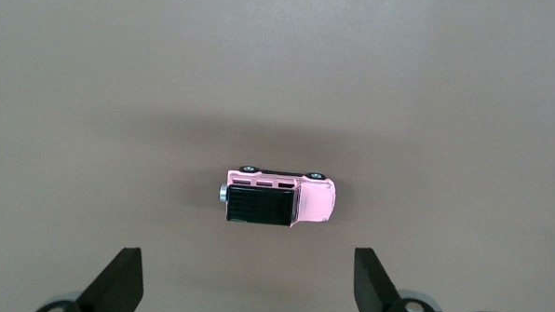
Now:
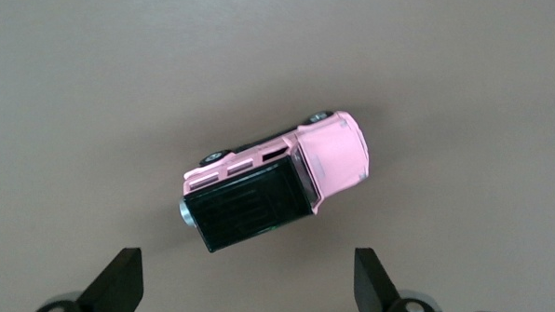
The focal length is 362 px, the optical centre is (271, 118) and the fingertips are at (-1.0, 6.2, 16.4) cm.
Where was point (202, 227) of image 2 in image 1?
[229, 205]
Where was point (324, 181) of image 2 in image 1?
[303, 212]
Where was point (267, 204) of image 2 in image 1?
[270, 210]
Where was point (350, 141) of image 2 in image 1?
[327, 197]
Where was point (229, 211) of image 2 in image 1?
[248, 204]
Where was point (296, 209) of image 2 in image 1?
[283, 219]
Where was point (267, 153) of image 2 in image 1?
[282, 183]
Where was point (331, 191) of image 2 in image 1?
[303, 219]
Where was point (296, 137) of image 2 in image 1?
[300, 182]
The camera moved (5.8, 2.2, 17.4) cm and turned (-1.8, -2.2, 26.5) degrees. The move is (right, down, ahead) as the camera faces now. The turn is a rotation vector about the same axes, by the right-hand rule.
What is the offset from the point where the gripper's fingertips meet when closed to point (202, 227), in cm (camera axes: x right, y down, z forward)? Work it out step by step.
In image 1: (229, 205)
Lens distortion: small
Without the rotation = (229, 205) rotated by (1.8, 2.2, -26.5) degrees = (283, 200)
Disparity in x = 283 - 202 = 81 px
Pixels from centre = 283 - 271 = 12 px
Depth = (focal length * move right - pixels from centre * move ahead) / disparity = (362 * 5.8 - 12 * 17.4) / 81 = (2099.6 - 208.8) / 81 = 1890.8 / 81 = 23.3 cm
Right of the camera = (x - centre x) * depth / focal length = (202 - 271) * 23.3 / 362 = -4.4 cm
Down from the camera = (y - centre y) * depth / focal length = (227 - 118) * 23.3 / 362 = 7.0 cm
From the fingertips = (right, down, depth) - fingertips = (-4.4, 7.0, 23.3) - (-1.0, 6.2, 16.4) = (-3.4, 0.8, 6.9) cm
Between the fingers? no
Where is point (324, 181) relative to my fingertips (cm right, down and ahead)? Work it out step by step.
In image 1: (303, 212)
Lens distortion: small
Without the rotation = (303, 212) rotated by (1.8, 2.2, -26.5) degrees = (352, 174)
Disparity in x = 352 - 324 = 28 px
Pixels from centre = 352 - 271 = 81 px
Depth = (focal length * move right - pixels from centre * move ahead) / disparity = (362 * 5.8 - 81 * 17.4) / 28 = (2099.6 - 1409.4) / 28 = 690.2 / 28 = 24.7 cm
Right of the camera = (x - centre x) * depth / focal length = (324 - 271) * 24.7 / 362 = 3.6 cm
Down from the camera = (y - centre y) * depth / focal length = (181 - 118) * 24.7 / 362 = 4.3 cm
From the fingertips = (right, down, depth) - fingertips = (3.6, 4.3, 24.7) - (-1.0, 6.2, 16.4) = (4.6, -1.9, 8.3) cm
Between the fingers? no
